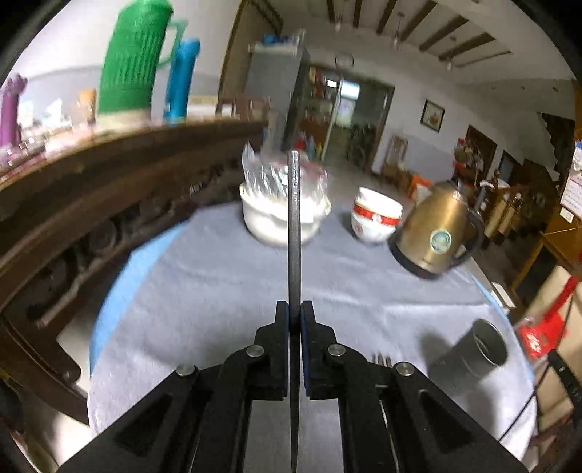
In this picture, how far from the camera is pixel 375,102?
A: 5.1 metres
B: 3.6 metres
B
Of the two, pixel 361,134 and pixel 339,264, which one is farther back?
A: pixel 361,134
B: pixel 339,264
A
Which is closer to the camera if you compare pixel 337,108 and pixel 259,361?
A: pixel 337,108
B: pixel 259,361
B
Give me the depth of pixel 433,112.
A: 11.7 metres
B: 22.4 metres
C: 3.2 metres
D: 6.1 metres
C
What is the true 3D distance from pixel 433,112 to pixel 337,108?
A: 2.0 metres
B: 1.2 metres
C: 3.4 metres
A
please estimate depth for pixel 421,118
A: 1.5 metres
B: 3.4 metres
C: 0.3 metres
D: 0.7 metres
B
